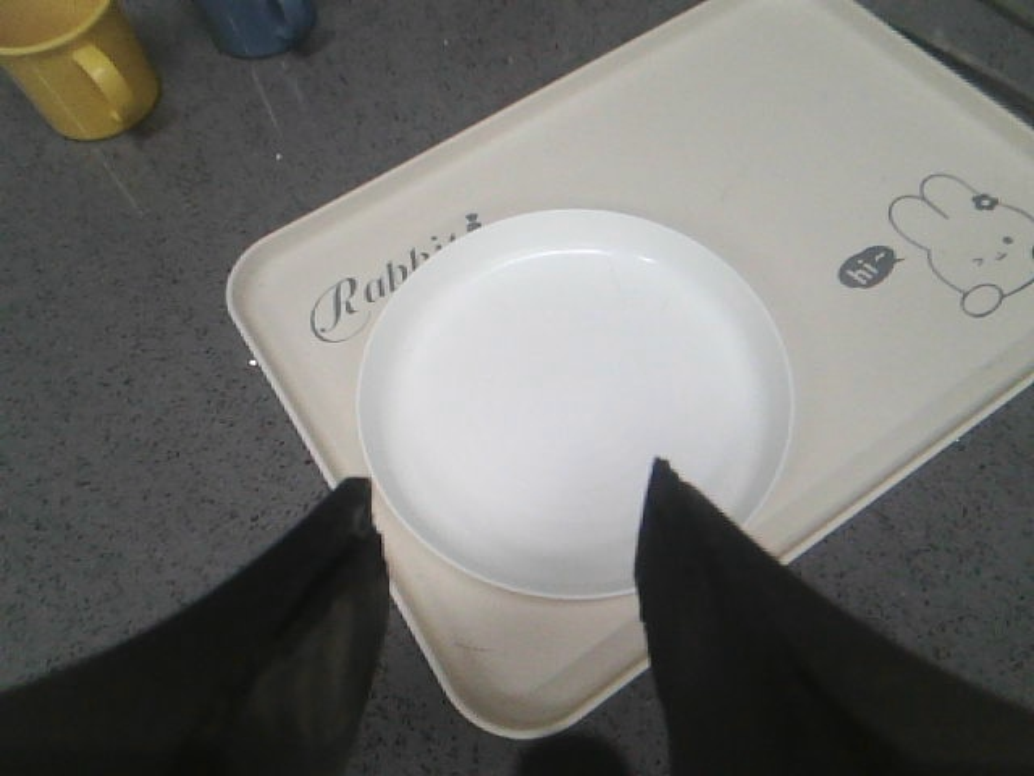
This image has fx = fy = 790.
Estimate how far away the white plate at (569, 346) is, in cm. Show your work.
True size ≈ 18.2 cm
Opposite edges: (392, 507), (750, 291)
Size in pixels = sqrt((750 - 392)^2 + (507 - 291)^2) = 418 px
Distance = focal length * true size / size in pixels = 790 * 18.2 / 418 = 34.4 cm
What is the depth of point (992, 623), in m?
0.294
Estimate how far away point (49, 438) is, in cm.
36.5
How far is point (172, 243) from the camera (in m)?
0.418
